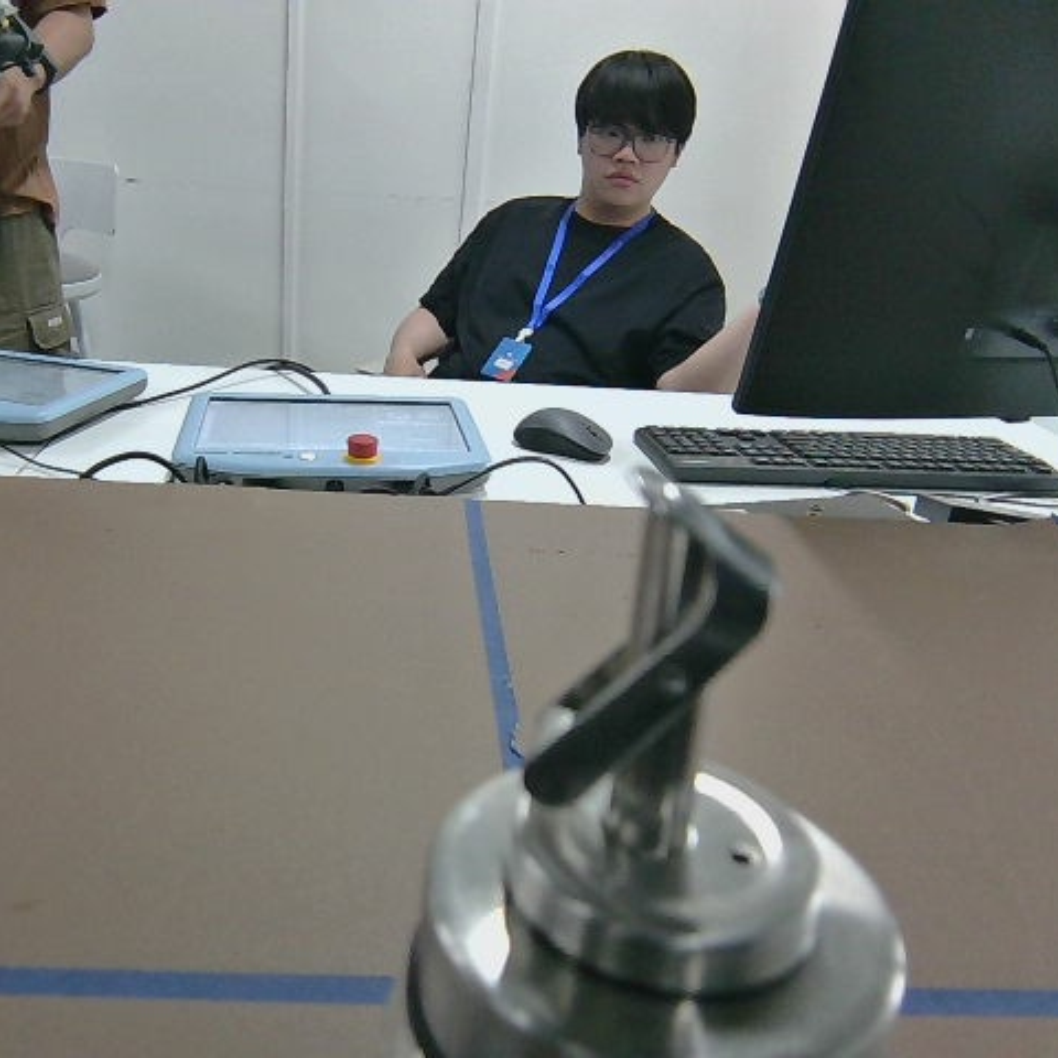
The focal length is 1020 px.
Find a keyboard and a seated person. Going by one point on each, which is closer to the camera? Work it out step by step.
Keyboard: pixel (847, 457), depth ≈ 107.6 cm
Seated person: pixel (596, 276), depth ≈ 173.9 cm
Depths: 107.6 < 173.9
Closer: keyboard
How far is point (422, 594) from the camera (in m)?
0.54
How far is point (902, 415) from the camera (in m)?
0.80
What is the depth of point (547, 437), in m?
1.09
